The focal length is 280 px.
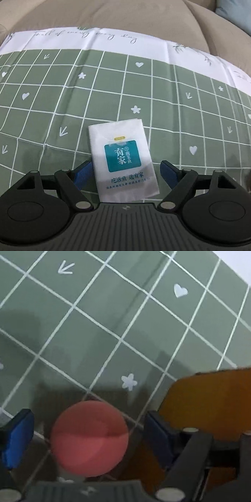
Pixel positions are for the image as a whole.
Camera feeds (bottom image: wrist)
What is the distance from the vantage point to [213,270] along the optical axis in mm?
261

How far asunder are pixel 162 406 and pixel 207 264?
5.98 inches

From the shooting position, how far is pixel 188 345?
0.242 m

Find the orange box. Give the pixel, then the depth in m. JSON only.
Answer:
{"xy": [223, 401], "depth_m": 0.155}

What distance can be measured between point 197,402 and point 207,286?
5.27 inches

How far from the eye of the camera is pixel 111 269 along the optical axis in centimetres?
22.2

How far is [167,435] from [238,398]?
54mm

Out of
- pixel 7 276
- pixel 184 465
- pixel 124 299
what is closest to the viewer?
pixel 184 465

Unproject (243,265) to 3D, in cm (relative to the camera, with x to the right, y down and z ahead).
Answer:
(13.9, -12.2, 27.9)

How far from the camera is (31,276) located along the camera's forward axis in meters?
0.199

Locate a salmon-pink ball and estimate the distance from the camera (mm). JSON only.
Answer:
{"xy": [89, 445], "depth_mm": 161}

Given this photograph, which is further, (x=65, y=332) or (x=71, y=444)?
(x=65, y=332)

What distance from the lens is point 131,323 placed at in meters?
0.224

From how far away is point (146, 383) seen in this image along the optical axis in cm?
22.5

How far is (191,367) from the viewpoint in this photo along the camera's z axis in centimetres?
24.1

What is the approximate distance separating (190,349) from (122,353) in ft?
0.213

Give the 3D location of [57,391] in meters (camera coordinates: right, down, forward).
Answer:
(-0.050, 0.011, 0.200)

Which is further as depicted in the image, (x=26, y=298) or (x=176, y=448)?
(x=26, y=298)

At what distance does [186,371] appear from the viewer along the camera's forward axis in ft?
0.783
